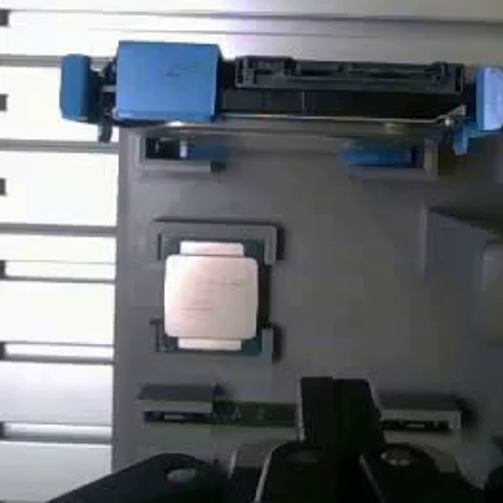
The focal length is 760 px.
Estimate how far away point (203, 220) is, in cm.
34.9
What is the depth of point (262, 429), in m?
0.353
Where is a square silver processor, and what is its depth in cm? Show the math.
Pixel: (209, 289)
Endpoints: (211, 255), (211, 349)
Span in the image = 349 - 255 = 94 px
True span ~ 4.3 cm
Depth = focal length * true span / span in the image = 760 * 4.3 / 94 = 34.8 cm
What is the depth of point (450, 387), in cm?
35.0
